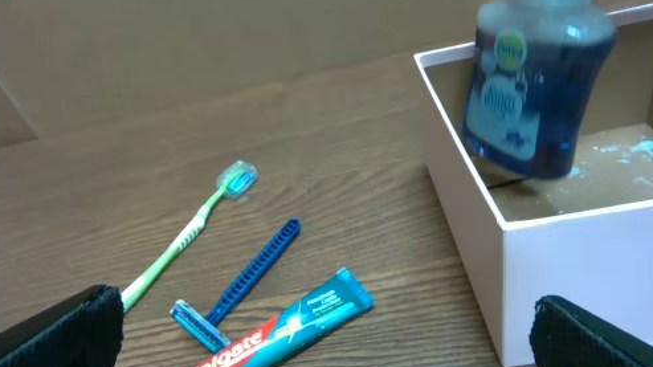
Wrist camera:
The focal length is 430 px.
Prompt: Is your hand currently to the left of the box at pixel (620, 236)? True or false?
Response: True

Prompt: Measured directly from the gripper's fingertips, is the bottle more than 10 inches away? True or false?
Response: False

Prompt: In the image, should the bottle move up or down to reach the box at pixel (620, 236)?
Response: down

